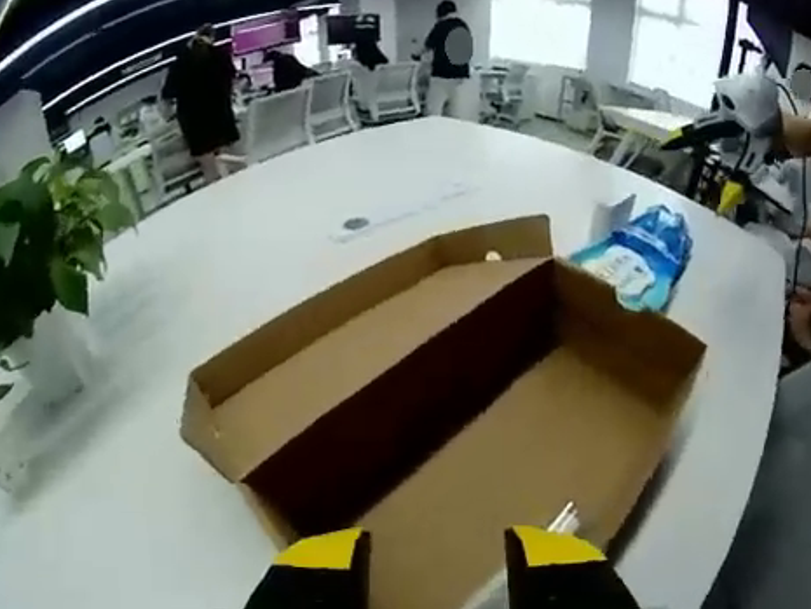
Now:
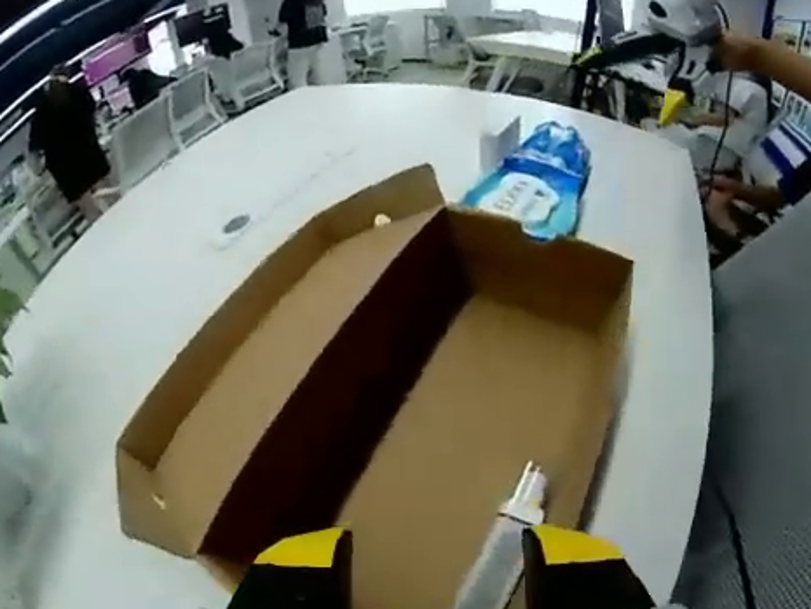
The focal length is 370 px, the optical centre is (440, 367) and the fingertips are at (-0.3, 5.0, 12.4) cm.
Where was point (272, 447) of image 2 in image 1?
[336, 422]
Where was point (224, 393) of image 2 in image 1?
[309, 363]
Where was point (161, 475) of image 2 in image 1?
[221, 414]
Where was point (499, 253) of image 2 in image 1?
[592, 311]
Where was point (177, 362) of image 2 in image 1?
[273, 322]
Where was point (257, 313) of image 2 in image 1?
[360, 304]
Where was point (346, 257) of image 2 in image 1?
[452, 279]
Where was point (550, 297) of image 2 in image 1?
[626, 363]
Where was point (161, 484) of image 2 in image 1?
[220, 420]
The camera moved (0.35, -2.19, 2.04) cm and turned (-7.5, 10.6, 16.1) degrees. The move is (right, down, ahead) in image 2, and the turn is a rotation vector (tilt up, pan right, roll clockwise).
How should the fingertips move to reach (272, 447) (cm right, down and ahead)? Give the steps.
Match in image 1: (336, 422)
Lens distortion: too large to triangulate
Estimated depth ≈ 17.5 cm
Right of the camera ≈ -8.7 cm
Down from the camera ≈ 4.2 cm
Offset = (right, down, depth) - fingertips = (-8.7, 4.2, 17.5) - (-0.3, 5.0, 12.4) = (-8.4, -0.8, 5.1) cm
Would the fingertips close on that exact spot? no
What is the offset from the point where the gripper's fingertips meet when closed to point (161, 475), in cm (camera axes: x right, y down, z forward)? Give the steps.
Match in image 1: (221, 414)
Lens distortion: too large to triangulate
Estimated depth ≈ 20.9 cm
Right of the camera ≈ -20.9 cm
Down from the camera ≈ 8.1 cm
Offset = (right, down, depth) - fingertips = (-20.9, 8.1, 20.9) - (-0.3, 5.0, 12.4) = (-20.6, 3.1, 8.5) cm
Would the fingertips close on that exact spot? no
